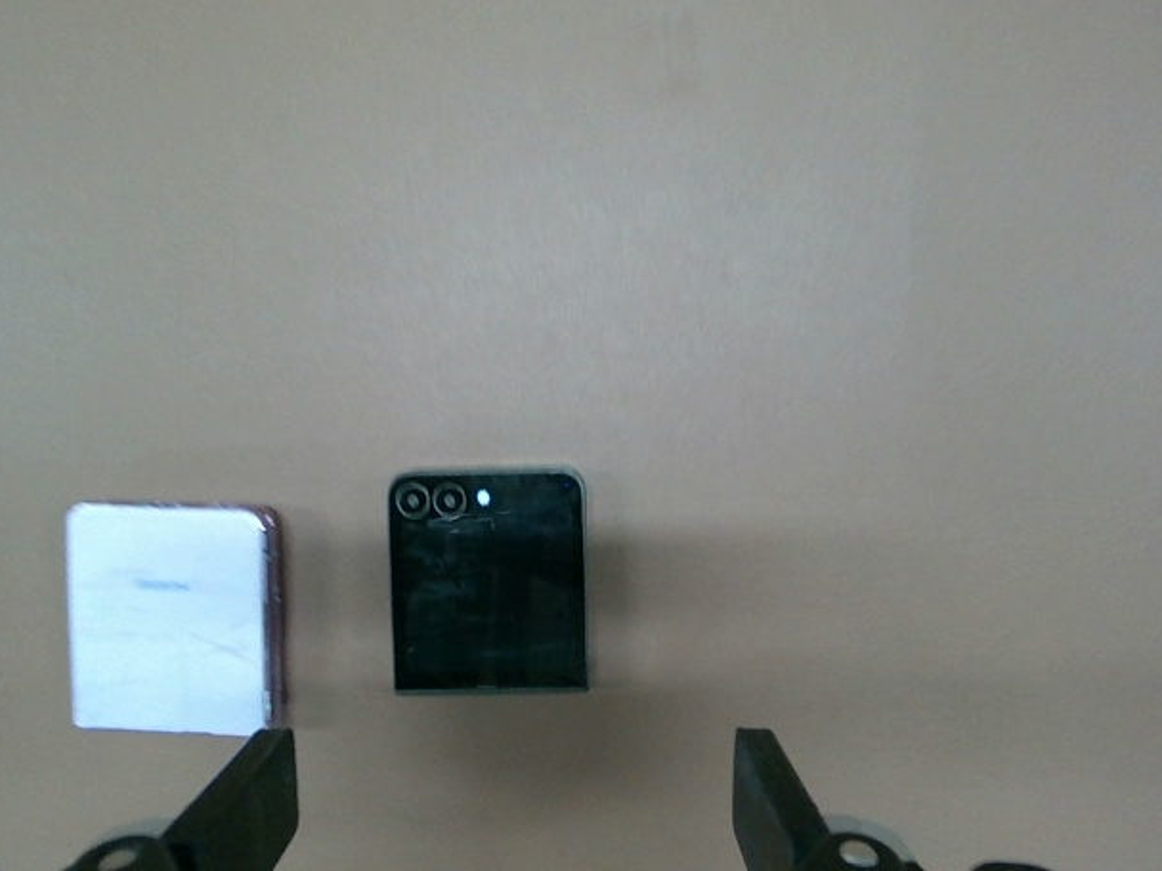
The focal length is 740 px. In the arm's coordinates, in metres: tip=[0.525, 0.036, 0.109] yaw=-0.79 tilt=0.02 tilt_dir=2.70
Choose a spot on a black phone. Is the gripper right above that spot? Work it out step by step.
Black phone: pixel (488, 581)
Spot straight below the gripper: (540, 610)
Gap right in the picture ≈ -0.018 m
Gap up in the picture ≈ 0.012 m
Picture right, in the arm's axes = (cos(yaw), sin(yaw)) = (cos(-0.79), sin(-0.79)) = (0.704, -0.710)
Picture up, in the arm's axes = (-sin(yaw), cos(yaw)) = (0.710, 0.704)
Move = gap right × picture right + gap up × picture up = -0.018 × (0.704, -0.710) + 0.012 × (0.710, 0.704) = (-0.004, 0.021) m
New position = tip + move = (0.525, 0.036) + (-0.004, 0.021) = (0.521, 0.057) m
Length of the move = √((-0.004)² + 0.021²) = 0.021 m
Lined up (within 0.02 m)? 0.021 ≥ 0.02, so no
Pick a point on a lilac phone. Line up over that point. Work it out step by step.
Lilac phone: pixel (165, 617)
Spot straight below the gripper: (540, 610)
Gap right in the picture ≈ -0.137 m
Gap up in the picture ≈ 0.001 m
Picture right, in the arm's axes = (cos(yaw), sin(yaw)) = (cos(-0.79), sin(-0.79)) = (0.704, -0.710)
Picture up, in the arm's axes = (-sin(yaw), cos(yaw)) = (0.710, 0.704)
Move = gap right × picture right + gap up × picture up = -0.137 × (0.704, -0.710) + 0.001 × (0.710, 0.704) = (-0.096, 0.098) m
New position = tip + move = (0.525, 0.036) + (-0.096, 0.098) = (0.429, 0.134) m
Length of the move = √((-0.096)² + 0.098²) = 0.137 m
Lined up before moving (within 0.02 m)? 0.137 ≥ 0.02, so no
